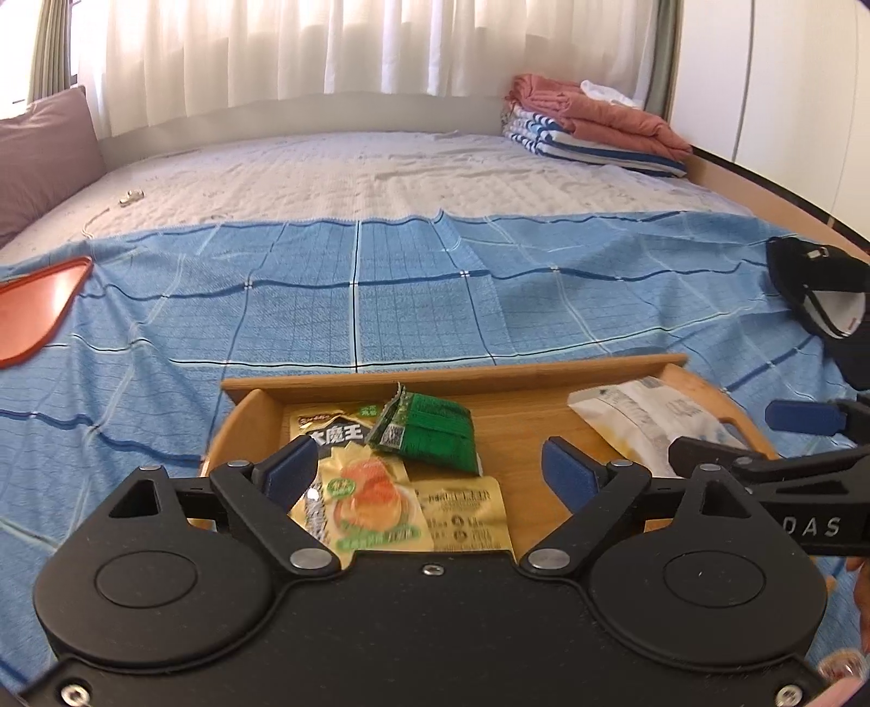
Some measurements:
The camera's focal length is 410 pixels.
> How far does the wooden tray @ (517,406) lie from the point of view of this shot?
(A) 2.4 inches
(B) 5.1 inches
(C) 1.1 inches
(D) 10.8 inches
(D)
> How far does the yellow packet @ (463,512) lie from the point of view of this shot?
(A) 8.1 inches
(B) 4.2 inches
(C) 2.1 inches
(A)
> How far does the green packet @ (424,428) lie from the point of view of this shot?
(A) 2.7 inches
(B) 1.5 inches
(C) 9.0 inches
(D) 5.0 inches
(C)
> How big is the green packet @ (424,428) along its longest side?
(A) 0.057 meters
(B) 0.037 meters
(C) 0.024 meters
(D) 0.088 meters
(A)
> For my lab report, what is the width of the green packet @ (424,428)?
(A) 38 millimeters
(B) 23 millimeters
(A)
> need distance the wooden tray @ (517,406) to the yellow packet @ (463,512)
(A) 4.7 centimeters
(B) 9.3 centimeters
(B)
